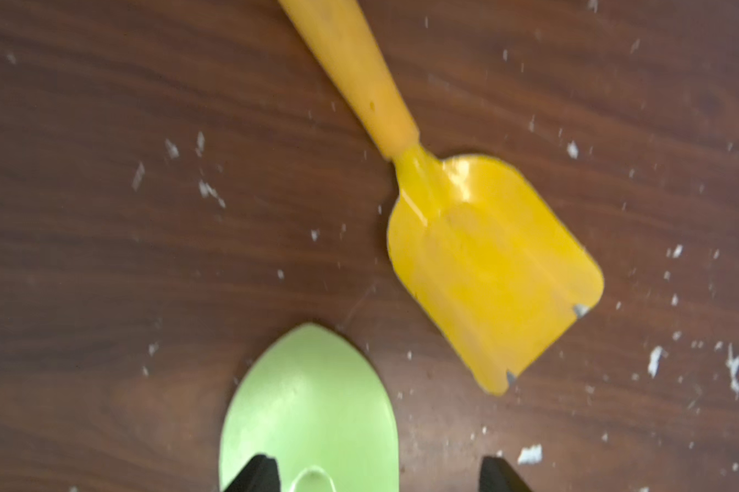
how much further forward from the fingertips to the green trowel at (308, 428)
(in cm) 4.7 centimeters
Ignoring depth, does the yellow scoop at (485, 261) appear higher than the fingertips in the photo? yes
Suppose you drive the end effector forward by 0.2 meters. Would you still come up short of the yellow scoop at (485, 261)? no
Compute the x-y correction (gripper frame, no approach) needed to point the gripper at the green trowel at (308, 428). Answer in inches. left: 1.1 inches and down: 1.8 inches
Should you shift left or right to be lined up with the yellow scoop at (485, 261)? right
